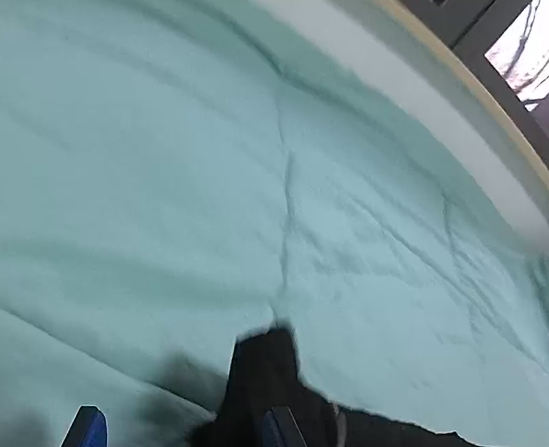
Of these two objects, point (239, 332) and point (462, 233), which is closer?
point (239, 332)

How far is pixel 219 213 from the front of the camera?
0.310 m

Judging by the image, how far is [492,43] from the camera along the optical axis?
82.1 centimetres

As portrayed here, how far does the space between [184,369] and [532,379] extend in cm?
69.5

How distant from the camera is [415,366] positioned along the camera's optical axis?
0.376 meters

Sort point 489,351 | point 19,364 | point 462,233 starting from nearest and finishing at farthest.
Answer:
point 19,364 → point 489,351 → point 462,233

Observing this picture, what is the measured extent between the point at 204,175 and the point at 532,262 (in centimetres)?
91.8

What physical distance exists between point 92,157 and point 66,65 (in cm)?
11.6

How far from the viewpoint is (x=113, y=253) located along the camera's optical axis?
0.222 meters

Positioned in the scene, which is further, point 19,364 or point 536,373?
point 536,373

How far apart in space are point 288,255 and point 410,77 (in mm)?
579

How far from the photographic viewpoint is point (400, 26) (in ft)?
2.304

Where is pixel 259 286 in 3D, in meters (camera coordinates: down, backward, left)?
(0.042, -0.289, 0.010)

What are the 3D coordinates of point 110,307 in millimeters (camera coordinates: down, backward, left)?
(41, -200, 82)

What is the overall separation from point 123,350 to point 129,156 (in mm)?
147

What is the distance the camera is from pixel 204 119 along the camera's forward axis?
0.388 m

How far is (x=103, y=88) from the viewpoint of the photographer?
0.321 metres

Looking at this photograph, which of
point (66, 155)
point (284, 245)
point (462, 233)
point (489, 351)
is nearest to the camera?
point (66, 155)

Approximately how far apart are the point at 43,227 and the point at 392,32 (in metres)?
0.704

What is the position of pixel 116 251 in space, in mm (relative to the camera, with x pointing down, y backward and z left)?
(14, -225, 86)

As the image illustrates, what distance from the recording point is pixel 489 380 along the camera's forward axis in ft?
1.636

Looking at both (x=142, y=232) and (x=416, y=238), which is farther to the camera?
(x=416, y=238)

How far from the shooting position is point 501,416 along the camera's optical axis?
0.468 m
